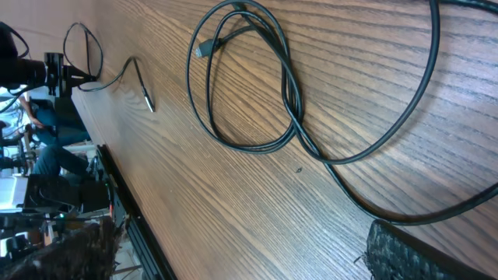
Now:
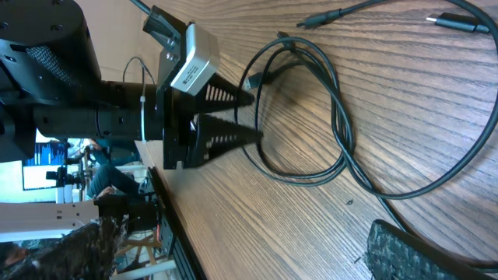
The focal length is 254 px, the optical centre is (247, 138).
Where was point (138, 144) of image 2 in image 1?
[86, 121]
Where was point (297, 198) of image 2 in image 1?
[250, 169]
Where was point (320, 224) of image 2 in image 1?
[271, 193]
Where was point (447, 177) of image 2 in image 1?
[383, 140]
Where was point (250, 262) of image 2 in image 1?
[206, 235]
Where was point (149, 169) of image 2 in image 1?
[99, 147]
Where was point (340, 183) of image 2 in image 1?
[290, 151]
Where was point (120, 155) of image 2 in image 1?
[67, 135]
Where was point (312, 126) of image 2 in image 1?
[263, 95]
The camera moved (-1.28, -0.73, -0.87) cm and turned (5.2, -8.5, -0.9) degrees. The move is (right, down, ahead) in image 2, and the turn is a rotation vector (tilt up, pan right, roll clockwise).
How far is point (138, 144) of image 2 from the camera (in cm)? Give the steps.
Match in image 1: (86, 121)
Lens distortion: small
Without the rotation = (86, 121) rotated by (-5.2, 8.5, 0.9) degrees = (135, 142)
Parallax in x = 135 - 138 = -3 px, too small to triangulate
Estimated depth ~ 85.1 cm
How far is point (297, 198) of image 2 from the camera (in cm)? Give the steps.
Match in image 1: (250, 169)
Lens distortion: small
Without the rotation = (250, 169) rotated by (-5.2, 8.5, 0.9) degrees = (288, 194)
Parallax in x = 288 - 297 = -9 px, too small to triangulate
Estimated depth ~ 28.6 cm
